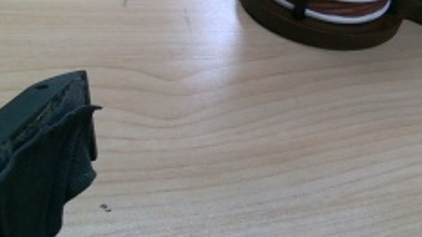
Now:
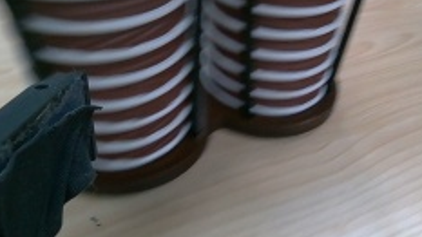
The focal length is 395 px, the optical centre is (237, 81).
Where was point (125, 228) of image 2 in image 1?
[341, 73]
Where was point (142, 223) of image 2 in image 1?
[355, 72]
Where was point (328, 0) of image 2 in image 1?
out of view
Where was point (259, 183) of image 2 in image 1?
out of view
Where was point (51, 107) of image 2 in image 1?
on the gripper
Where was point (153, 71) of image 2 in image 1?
out of view
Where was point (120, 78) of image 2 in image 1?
out of view
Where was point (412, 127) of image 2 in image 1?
out of view
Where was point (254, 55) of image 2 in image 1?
out of view
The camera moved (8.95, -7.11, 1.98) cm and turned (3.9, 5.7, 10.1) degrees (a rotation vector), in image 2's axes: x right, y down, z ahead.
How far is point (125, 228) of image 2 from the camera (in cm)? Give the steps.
Same point in image 1: (341, 73)
Lens distortion: small
Without the rotation = (341, 73) rotated by (-3.9, -5.7, -10.1) degrees = (299, 85)
Parallax in x = 299 − 125 = 174 px
Pixels from centre = 299 − 237 = 62 px
Depth = (focal length × move right − pixels from centre × move ahead) / parallax = (395 × 8.95 − 62 × 1.98) / 174 = (3535.25 − 122.76) / 174 = 3412.49 / 174 = 19.6 cm
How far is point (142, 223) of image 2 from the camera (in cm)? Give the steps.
Same point in image 1: (355, 72)
Lens distortion: small
Without the rotation = (355, 72) rotated by (-3.9, -5.7, -10.1) degrees = (312, 82)
Parallax in x = 312 − 142 = 170 px
Pixels from centre = 312 − 237 = 75 px
Depth = (focal length × move right − pixels from centre × move ahead) / parallax = (395 × 8.95 − 75 × 1.98) / 170 = (3535.25 − 148.5) / 170 = 3386.75 / 170 = 19.9 cm
